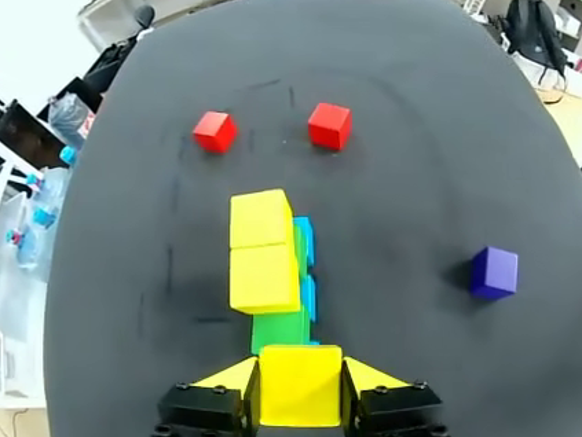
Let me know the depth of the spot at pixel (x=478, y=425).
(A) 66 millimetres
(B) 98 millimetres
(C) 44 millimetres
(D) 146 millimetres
D
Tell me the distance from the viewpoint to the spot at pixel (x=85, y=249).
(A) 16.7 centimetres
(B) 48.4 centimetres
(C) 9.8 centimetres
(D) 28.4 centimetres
D
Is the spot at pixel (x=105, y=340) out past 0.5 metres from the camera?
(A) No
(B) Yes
A
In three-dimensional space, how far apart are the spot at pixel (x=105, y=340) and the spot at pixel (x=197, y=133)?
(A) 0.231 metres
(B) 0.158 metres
A
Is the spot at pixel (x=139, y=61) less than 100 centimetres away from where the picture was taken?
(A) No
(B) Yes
B
